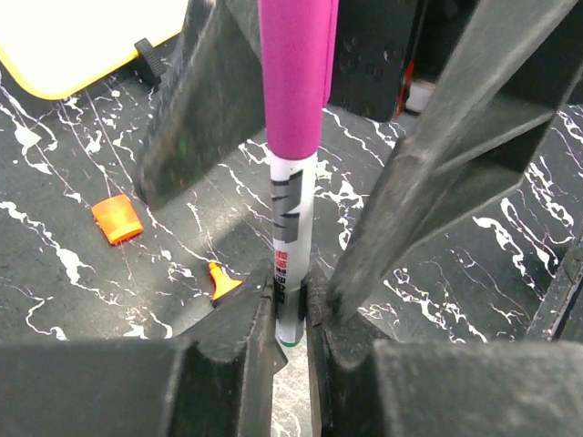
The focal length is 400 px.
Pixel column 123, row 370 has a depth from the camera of 3.3 cm.
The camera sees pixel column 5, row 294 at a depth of 27.1 cm.
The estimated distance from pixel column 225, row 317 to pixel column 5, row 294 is 25.6 cm.
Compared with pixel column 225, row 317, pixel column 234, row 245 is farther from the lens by 24.5 cm.
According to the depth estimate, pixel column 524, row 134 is 11.1 cm from the camera.
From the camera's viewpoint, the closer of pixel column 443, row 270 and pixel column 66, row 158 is pixel column 66, row 158.
